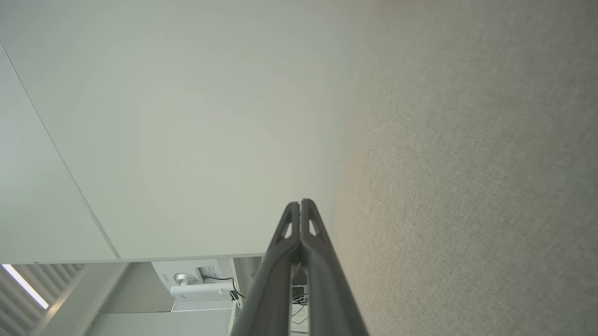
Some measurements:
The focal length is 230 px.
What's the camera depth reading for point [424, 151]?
190 mm
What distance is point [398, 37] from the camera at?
227 mm
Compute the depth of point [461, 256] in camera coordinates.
158 mm
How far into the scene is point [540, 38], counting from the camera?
102 mm
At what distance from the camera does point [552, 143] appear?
102 mm
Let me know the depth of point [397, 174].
235 mm
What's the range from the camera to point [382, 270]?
279 mm
